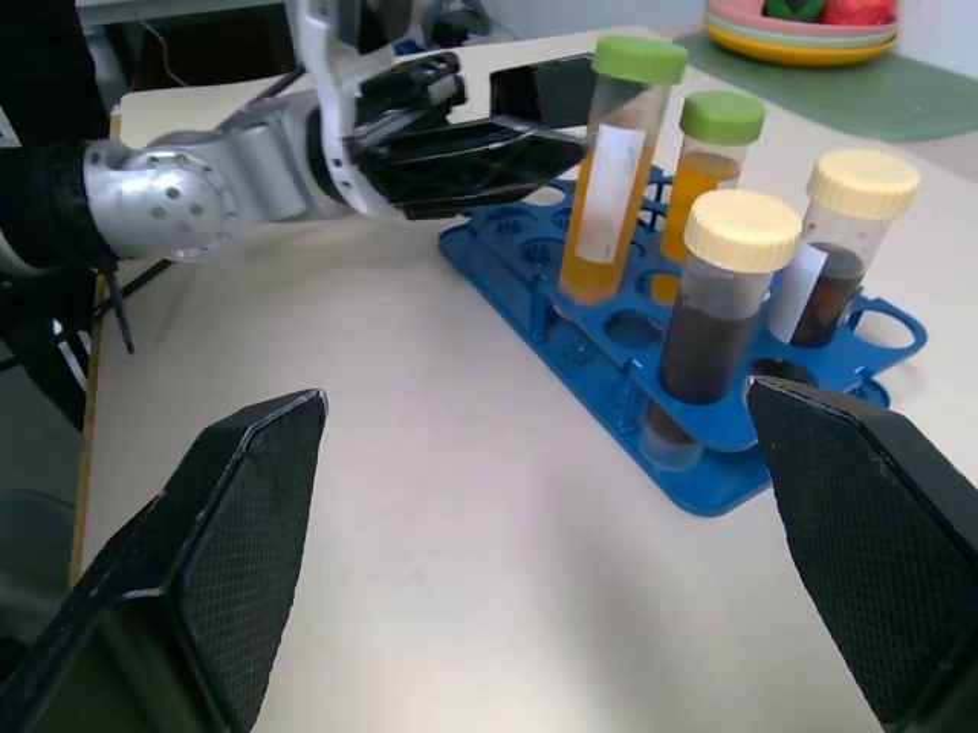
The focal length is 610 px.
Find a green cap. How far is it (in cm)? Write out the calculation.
Location: (639, 60)
Opposite edges: (596, 52), (685, 68)
Apparent size = sqrt((685 - 596)^2 + (68 - 52)^2) = 90 px
Actual size ≈ 3.2 cm
Depth = focal length * actual size / apparent size = 610 * 3.2 / 90 = 21.7 cm
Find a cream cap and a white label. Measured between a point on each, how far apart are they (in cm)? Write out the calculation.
Cream cap: pixel (738, 229), depth ≈ 18.5 cm
White label: pixel (616, 153), depth ≈ 22.9 cm
Offset in the image plane ≈ 4.8 cm
Depth offset = 22.9 - 18.5 = 4.4 cm
Distance = sqrt(offset in the image plane^2 + depth offset^2) = sqrt(4.8^2 + 4.4^2) = 6.5 cm
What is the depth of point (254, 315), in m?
0.347
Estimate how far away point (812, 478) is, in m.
0.082
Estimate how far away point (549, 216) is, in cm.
33.1
